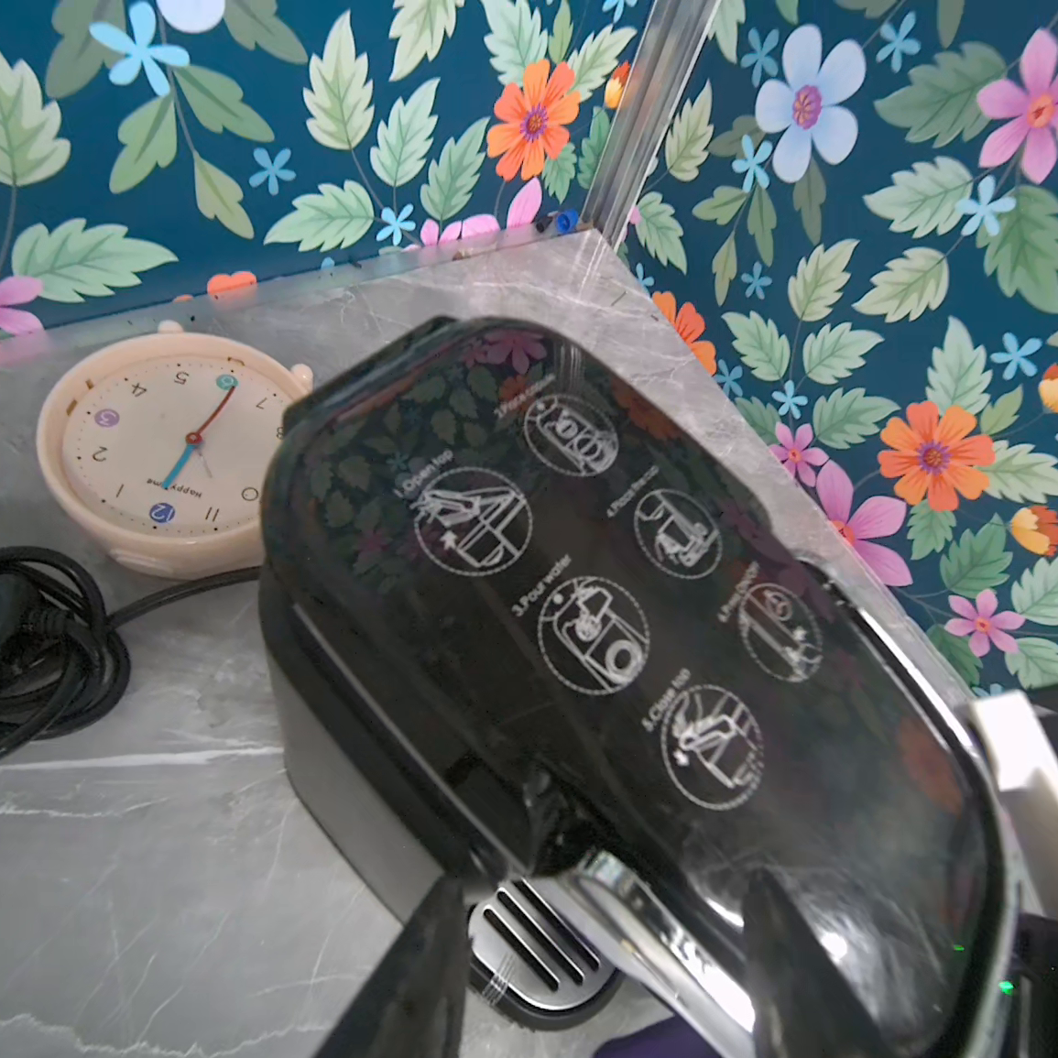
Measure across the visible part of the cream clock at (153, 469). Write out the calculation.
True size: about 12.9 cm
Edge pixels: (125, 566), (195, 333)
Apparent size = sqrt((195 - 125)^2 + (566 - 333)^2) = 243 px
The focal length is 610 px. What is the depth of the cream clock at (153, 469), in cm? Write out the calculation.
Depth = focal length * true size / apparent size = 610 * 12.9 / 243 = 32.4 cm
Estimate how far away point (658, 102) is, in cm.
51.7
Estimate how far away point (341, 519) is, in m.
0.12
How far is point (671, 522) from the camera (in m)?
0.14
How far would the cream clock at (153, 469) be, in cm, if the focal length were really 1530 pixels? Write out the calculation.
Depth = focal length * true size / apparent size = 1530 * 12.9 / 243 = 81.2 cm
